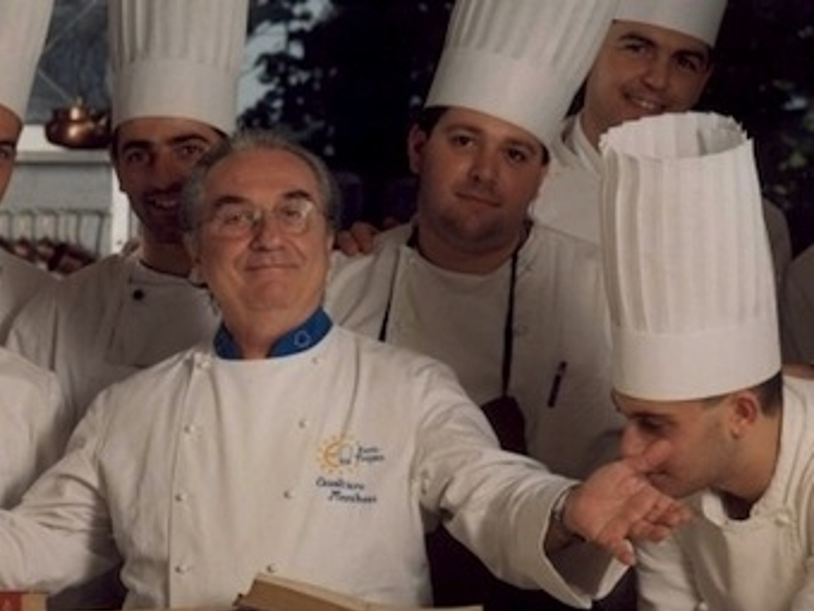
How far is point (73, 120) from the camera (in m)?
7.754
